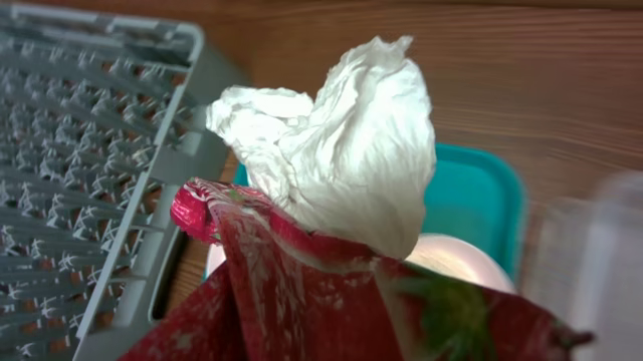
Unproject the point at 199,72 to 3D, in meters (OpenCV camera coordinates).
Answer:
(-0.126, -0.112, 0.343)

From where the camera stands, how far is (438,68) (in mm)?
372

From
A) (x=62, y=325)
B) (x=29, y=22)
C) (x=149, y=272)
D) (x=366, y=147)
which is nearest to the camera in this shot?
(x=366, y=147)

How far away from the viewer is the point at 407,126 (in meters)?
0.13

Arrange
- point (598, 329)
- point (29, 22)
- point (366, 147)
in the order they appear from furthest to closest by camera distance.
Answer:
point (29, 22)
point (598, 329)
point (366, 147)

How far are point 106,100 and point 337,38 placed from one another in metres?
0.32

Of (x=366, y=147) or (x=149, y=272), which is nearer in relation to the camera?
(x=366, y=147)

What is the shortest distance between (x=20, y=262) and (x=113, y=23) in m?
0.33

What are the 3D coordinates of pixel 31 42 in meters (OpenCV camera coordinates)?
(-0.442, -0.210, 0.498)

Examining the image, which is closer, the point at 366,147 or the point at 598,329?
the point at 366,147

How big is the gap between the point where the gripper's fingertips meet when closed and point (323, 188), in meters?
0.04

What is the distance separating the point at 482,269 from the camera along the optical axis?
271 millimetres

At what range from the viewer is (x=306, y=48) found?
0.42 meters

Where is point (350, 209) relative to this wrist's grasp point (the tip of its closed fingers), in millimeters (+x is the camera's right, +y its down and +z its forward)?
(12, -24, 28)

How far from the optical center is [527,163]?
12.77 inches

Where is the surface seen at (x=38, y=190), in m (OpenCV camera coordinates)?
(-0.385, 0.015, 0.443)

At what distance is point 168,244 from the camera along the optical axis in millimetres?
356

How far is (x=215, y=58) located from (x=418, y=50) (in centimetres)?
23.4

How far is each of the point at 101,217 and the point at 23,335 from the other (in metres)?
0.15

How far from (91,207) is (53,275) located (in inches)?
3.63

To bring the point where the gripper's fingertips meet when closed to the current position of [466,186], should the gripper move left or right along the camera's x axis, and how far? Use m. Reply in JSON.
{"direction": "right", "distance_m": 0.150}

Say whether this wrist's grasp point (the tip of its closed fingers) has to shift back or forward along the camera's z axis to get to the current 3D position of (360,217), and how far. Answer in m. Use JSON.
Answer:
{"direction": "forward", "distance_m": 0.028}

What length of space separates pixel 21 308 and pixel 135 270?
0.20 m

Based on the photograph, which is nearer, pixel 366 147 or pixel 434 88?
pixel 366 147

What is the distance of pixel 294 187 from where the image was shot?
0.419 feet

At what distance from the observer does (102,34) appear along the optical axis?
417 millimetres

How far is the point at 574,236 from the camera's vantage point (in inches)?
11.60
